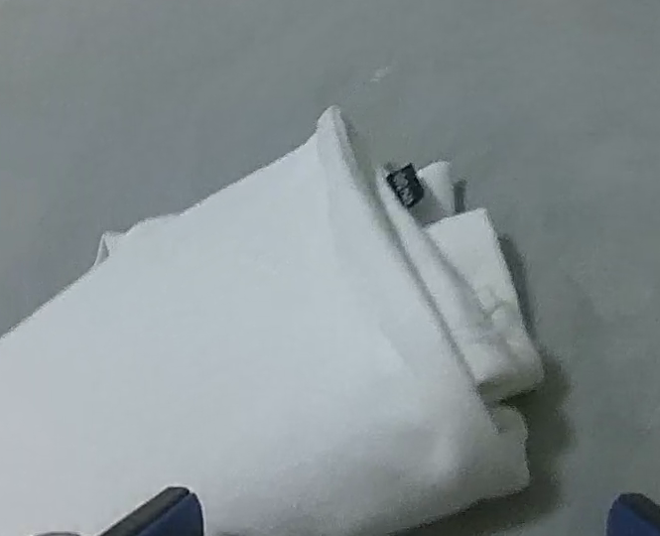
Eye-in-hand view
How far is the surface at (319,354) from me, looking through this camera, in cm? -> 18.1 centimeters.
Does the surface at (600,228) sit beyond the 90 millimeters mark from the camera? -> Yes.
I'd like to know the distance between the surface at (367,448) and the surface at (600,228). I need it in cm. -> 9.4 centimeters.
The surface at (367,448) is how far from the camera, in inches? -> 6.2 inches.
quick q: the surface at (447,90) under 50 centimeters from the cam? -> Yes.
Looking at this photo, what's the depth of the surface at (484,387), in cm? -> 15.7 centimeters.
